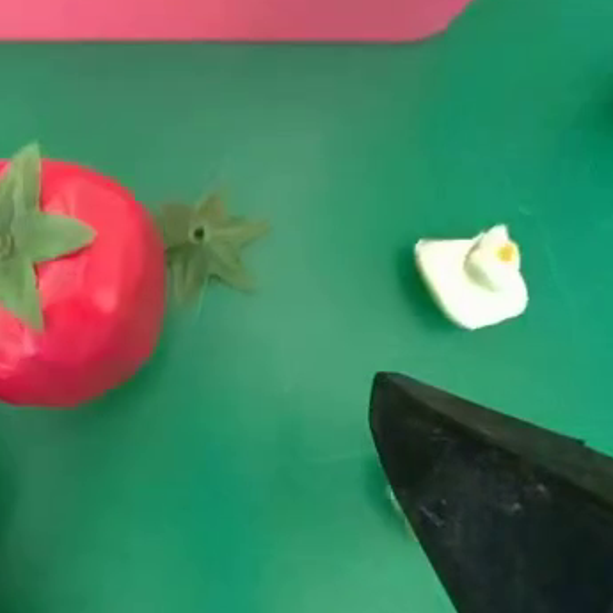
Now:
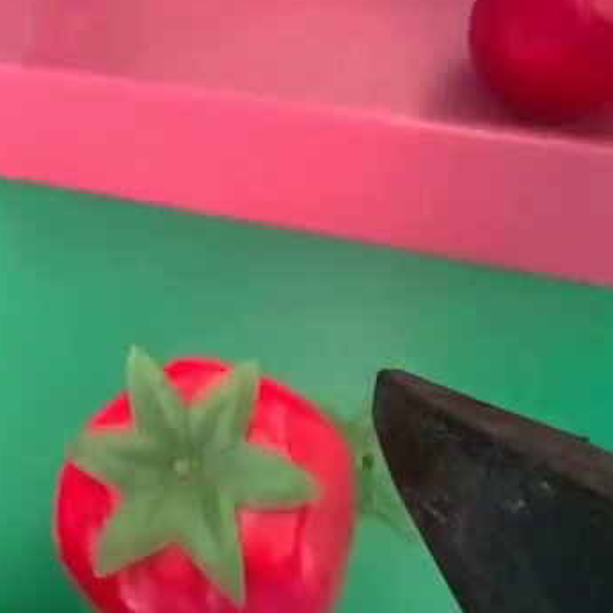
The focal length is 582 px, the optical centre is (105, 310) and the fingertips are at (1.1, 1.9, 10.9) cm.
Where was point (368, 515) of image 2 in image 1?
[206, 283]
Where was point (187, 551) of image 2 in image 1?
[1, 304]
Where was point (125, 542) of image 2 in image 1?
out of view
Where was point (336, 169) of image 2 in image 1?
out of view
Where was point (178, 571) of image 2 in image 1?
out of view
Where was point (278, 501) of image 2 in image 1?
[62, 249]
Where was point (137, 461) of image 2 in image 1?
out of view
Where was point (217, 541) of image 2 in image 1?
[20, 290]
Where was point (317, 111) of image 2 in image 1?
out of view
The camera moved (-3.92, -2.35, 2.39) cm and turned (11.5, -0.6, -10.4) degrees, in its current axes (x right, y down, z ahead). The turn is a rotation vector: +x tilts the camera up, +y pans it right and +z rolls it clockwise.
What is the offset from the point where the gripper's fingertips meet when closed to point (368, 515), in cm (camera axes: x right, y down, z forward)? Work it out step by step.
Same point in image 1: (206, 283)
Lens distortion: small
Without the rotation = (206, 283) rotated by (-11.5, 0.6, 10.4) degrees = (206, 420)
Shift in x = 206 − 368 = -162 px
Pixels from centre = 206 − 105 = 101 px
Depth = (focal length × move right − pixels from centre × move ahead) / shift = (582 × (-3.92) − 101 × 2.39) / (-162) = (-2281.44 − 241.39) / (-162) = -2522.83 / (-162) = 15.6 cm
Right of the camera = (x − centre x) × depth / focal length = (368 − 105) × 15.6 / 582 = 7.0 cm
Down from the camera = (y − centre y) × depth / focal length = (515 − 310) × 15.6 / 582 = 5.5 cm
Offset = (right, down, depth) − fingertips = (7.0, 5.5, 15.6) − (1.1, 1.9, 10.9) = (5.9, 3.6, 4.7) cm
Between the fingers? no
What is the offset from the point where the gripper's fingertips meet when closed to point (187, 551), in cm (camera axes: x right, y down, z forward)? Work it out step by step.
Same point in image 1: (1, 304)
Lens distortion: small
Without the rotation = (1, 304) rotated by (-11.5, 0.6, 10.4) degrees = (-2, 403)
Shift in x = -2 − 187 = -189 px
Pixels from centre = -2 − 105 = -107 px
Depth = (focal length × move right − pixels from centre × move ahead) / shift = (582 × (-3.92) − (-107) × 2.39) / (-189) = (-2281.44 − (-255.73)) / (-189) = -2025.71 / (-189) = 10.7 cm
Right of the camera = (x − centre x) × depth / focal length = (187 − 105) × 10.7 / 582 = 1.5 cm
Down from the camera = (y − centre y) × depth / focal length = (551 − 310) × 10.7 / 582 = 4.4 cm
Offset = (right, down, depth) − fingertips = (1.5, 4.4, 10.7) − (1.1, 1.9, 10.9) = (0.4, 2.5, -0.2) cm
Between the fingers? no
